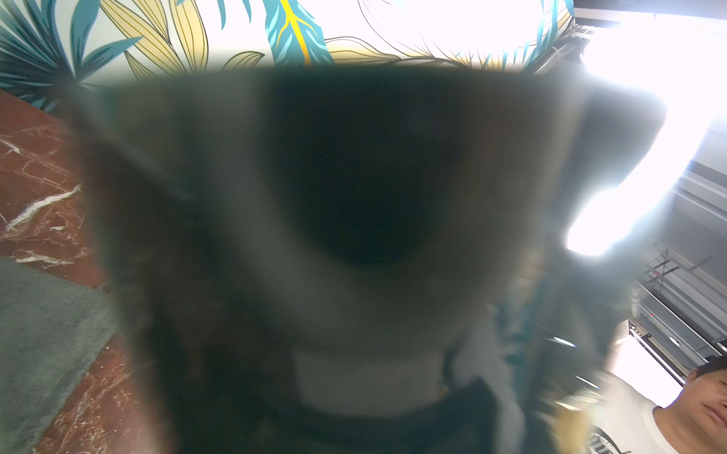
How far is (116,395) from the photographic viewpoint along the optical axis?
32.0cm

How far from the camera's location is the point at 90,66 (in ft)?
1.603

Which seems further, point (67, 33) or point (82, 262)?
point (67, 33)

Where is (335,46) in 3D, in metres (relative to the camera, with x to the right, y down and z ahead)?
(-0.060, -0.371, 0.561)

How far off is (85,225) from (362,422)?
1.851 ft

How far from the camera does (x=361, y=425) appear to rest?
0.201 feet

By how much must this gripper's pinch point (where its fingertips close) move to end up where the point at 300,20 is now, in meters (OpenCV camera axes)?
(-0.128, -0.444, 0.424)

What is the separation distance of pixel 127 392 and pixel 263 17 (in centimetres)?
62.2

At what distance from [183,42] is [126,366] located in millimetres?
538

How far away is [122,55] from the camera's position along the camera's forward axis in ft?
1.607

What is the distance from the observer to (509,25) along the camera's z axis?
631mm

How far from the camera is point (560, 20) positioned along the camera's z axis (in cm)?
66.4

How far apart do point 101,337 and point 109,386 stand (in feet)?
0.203

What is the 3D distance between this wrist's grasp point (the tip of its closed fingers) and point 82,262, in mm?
501

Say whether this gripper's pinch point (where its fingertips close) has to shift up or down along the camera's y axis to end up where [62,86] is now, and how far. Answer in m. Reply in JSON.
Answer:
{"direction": "up", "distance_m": 0.307}

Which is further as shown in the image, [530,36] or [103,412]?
[530,36]

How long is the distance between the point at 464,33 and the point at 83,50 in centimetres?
78.7

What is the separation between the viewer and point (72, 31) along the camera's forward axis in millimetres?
455

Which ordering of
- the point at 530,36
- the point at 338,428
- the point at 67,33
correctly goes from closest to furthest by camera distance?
the point at 338,428 < the point at 67,33 < the point at 530,36

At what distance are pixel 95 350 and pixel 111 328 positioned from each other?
1.24 inches

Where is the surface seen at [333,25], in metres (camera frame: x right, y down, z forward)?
(-0.061, -0.397, 0.538)

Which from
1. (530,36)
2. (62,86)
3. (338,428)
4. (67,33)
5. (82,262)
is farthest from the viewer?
(530,36)

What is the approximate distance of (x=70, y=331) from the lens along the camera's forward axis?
32.2 centimetres

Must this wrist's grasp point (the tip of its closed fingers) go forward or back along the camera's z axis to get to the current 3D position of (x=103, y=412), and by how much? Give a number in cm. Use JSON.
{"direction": "forward", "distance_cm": 21.0}

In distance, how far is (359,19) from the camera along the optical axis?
1.780 feet

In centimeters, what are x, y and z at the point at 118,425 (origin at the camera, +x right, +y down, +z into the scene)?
(-29.6, 22.6, 30.8)

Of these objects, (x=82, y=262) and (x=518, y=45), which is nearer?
(x=82, y=262)
